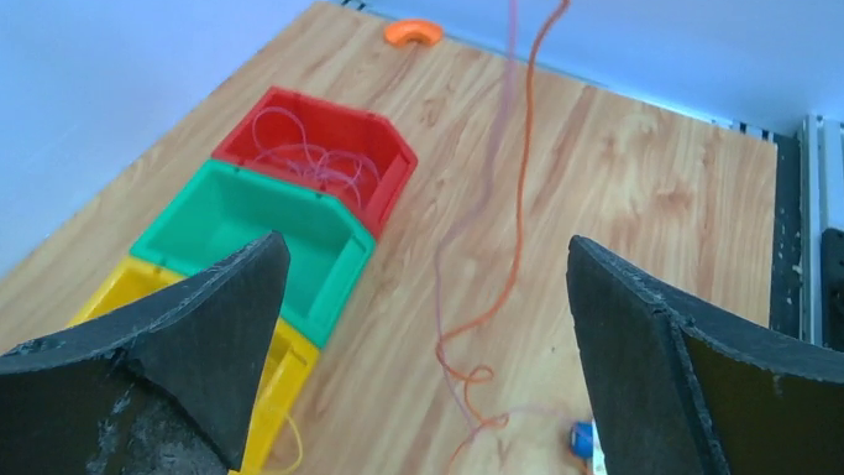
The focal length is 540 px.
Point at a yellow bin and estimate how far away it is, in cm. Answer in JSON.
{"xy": [137, 277], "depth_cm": 44.7}
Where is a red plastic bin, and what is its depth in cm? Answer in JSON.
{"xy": [349, 136], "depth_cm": 59.9}
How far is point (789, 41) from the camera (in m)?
0.686
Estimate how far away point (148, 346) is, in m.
0.076
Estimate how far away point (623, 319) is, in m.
0.107
